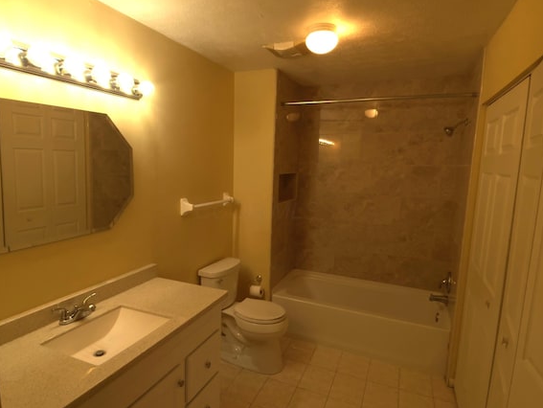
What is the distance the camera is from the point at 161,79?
205 cm

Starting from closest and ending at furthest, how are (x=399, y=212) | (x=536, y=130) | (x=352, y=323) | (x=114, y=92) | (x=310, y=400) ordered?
(x=536, y=130), (x=114, y=92), (x=310, y=400), (x=352, y=323), (x=399, y=212)

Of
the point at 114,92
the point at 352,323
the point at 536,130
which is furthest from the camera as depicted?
the point at 352,323

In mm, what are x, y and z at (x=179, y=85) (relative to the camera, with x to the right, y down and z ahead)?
(-619, -792, 2215)

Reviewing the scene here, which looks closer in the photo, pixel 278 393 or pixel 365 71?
pixel 278 393

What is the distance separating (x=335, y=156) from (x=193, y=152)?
5.21 feet

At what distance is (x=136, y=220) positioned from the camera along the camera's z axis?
191 centimetres

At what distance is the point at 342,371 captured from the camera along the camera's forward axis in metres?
2.53

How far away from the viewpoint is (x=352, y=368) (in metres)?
2.57

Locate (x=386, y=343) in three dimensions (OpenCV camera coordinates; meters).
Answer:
(0.91, 1.11, 2.66)

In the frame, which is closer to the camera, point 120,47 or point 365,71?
point 120,47

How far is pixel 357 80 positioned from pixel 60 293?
114 inches

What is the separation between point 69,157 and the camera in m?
1.52

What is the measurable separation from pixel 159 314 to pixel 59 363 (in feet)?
1.52

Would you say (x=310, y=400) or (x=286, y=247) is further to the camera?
(x=286, y=247)

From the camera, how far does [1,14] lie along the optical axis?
124 centimetres

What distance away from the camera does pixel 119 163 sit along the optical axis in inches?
70.3

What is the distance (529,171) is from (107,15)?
6.65 ft

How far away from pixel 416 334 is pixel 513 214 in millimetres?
1479

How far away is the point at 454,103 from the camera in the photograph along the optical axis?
302 cm

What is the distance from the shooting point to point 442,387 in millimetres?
2397

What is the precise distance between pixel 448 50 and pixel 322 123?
1.32m

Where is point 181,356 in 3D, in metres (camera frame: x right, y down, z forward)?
(-0.41, 0.70, 1.48)
